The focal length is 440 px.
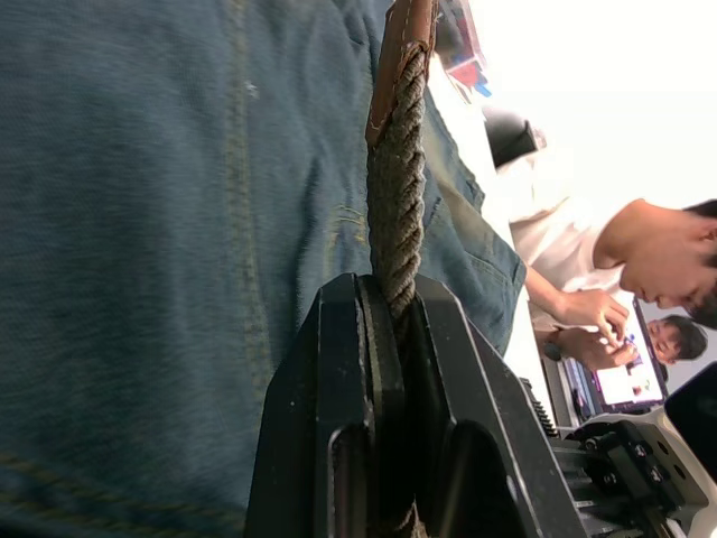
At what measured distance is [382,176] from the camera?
0.079 meters

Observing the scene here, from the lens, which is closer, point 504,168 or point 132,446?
point 132,446

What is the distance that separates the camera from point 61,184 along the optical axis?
105 millimetres

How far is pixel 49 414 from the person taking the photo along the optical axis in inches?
3.61

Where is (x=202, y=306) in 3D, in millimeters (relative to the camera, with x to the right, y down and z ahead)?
(-45, 11, 130)

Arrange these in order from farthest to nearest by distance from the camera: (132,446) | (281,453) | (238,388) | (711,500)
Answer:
(711,500) → (238,388) → (132,446) → (281,453)

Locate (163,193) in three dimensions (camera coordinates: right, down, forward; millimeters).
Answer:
(-56, -22, 129)

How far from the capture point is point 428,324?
68 millimetres

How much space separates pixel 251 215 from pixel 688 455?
0.690 ft

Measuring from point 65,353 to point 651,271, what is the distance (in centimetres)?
102.9

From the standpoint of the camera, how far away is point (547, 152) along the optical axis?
2.771 ft

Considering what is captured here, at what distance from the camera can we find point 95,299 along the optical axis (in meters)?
0.105

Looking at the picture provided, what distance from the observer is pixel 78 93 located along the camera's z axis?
114 millimetres

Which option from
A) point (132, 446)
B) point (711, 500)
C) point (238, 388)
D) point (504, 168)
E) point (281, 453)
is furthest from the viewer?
point (504, 168)

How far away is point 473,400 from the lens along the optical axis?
57 millimetres

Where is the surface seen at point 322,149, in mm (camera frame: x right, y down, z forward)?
(-16, -56, 210)

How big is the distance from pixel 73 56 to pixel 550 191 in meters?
0.868

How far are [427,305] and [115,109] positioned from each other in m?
0.106

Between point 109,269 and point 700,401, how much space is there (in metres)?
0.221

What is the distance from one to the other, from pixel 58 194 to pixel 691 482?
0.823 feet

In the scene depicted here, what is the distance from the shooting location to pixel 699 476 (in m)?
0.185

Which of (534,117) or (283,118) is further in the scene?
(534,117)
